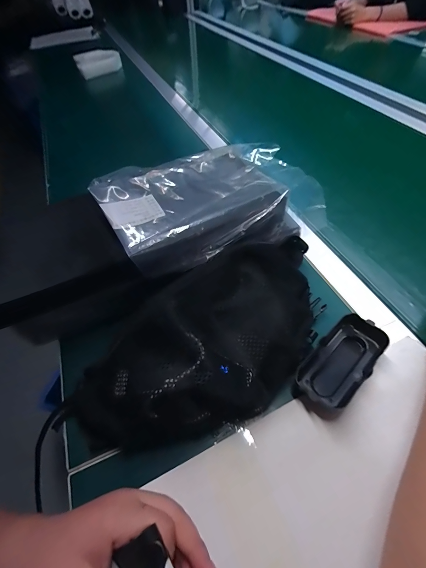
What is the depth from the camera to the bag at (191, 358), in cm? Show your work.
Edges: (69, 413), (310, 293)
Actual size across the view: about 26.8 cm
Apparent size = sqrt((310 - 69)^2 + (413 - 293)^2) = 269 px
Focal length: about 270 px
Distance = focal length * actual size / apparent size = 270 * 26.8 / 269 = 26.9 cm
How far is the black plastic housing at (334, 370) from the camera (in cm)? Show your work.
Edges: (371, 321), (305, 405)
Actual size across the view: about 11.2 cm
Apparent size = sqrt((371 - 305)^2 + (405 - 321)^2) = 107 px
Distance = focal length * actual size / apparent size = 270 * 11.2 / 107 = 28.3 cm
